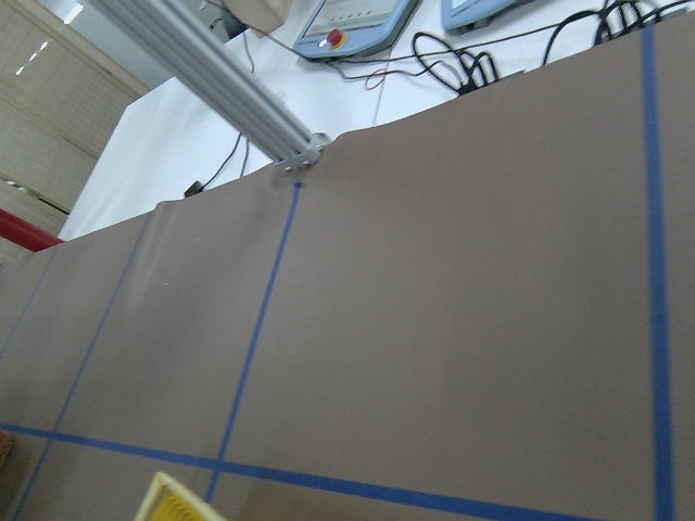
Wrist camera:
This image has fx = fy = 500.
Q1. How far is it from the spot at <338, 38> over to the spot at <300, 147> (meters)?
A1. About 0.401 meters

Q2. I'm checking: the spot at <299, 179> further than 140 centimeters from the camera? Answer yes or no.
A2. No

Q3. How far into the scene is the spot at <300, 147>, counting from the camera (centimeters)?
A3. About 57.6 centimeters

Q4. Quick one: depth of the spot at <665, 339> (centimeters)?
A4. About 32.3 centimeters

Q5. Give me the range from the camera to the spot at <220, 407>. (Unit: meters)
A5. About 0.501 meters

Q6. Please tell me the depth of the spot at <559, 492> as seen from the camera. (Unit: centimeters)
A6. About 31.0 centimeters

